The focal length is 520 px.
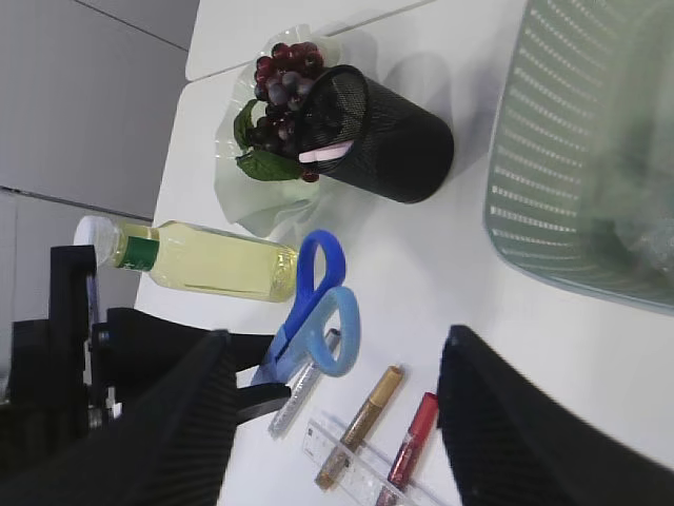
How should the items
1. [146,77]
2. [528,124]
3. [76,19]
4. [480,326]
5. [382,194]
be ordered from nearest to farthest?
[528,124]
[480,326]
[382,194]
[76,19]
[146,77]

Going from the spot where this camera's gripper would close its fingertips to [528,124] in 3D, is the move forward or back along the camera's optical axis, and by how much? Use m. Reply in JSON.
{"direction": "forward", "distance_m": 0.172}

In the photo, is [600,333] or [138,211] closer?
[600,333]

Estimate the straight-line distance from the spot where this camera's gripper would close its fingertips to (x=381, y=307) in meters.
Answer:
0.32

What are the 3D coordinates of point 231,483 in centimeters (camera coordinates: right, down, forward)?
(-11.4, 26.4, 55.1)

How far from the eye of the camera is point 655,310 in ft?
0.67

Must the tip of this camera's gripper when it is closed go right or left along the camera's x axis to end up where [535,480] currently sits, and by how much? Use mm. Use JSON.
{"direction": "right", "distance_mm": 27}

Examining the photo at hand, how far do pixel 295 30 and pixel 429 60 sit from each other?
0.504 ft

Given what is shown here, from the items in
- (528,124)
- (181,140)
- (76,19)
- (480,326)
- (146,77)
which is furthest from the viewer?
(146,77)

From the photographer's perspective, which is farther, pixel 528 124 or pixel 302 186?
pixel 302 186

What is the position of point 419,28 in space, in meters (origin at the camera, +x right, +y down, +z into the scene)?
(0.073, -0.186, 0.473)

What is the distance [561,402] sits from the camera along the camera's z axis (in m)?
0.32

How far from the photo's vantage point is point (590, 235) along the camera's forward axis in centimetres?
31.7

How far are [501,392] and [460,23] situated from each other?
412mm

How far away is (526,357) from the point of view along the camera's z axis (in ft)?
1.11

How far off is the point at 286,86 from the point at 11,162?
0.77m

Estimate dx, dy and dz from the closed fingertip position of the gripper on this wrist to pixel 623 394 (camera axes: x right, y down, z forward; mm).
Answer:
(160, 64, 169)

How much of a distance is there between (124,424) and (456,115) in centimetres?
38.5

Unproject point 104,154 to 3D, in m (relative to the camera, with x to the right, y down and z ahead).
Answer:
(-0.495, -0.167, 1.099)

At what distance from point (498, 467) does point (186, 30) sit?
127.1 cm

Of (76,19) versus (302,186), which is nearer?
(302,186)

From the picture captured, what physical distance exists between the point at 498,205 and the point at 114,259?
31.5 centimetres

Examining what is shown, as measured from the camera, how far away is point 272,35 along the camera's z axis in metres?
0.68

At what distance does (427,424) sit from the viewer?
373mm

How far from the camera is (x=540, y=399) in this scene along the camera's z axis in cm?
8.7

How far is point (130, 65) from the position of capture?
111.2 centimetres

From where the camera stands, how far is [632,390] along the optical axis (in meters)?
0.29
